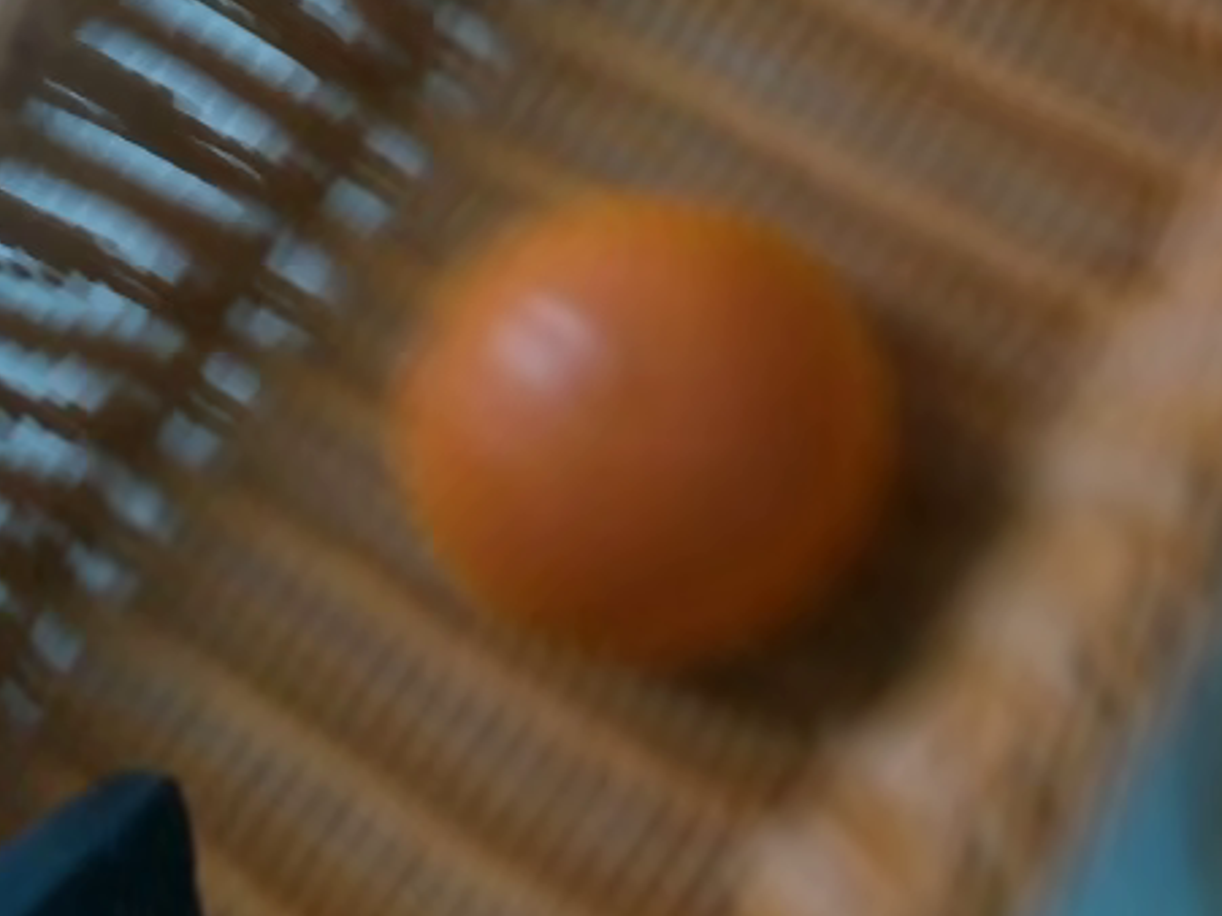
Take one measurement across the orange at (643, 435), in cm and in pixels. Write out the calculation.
Physical span ≈ 6.5 cm
Edge pixels: (557, 641), (734, 219)
Span in the image = √((734 − 557)² + (641 − 219)²) = 458 px
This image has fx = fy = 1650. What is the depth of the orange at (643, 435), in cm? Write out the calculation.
Distance = focal length × physical span / span in the image = 1650 × 6.5 / 458 = 23.4 cm
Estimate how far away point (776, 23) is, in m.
0.27
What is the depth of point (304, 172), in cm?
27.3
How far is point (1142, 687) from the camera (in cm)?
20.9
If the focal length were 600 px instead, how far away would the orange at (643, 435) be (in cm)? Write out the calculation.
Distance = focal length × physical span / span in the image = 600 × 6.5 / 458 = 8.5 cm
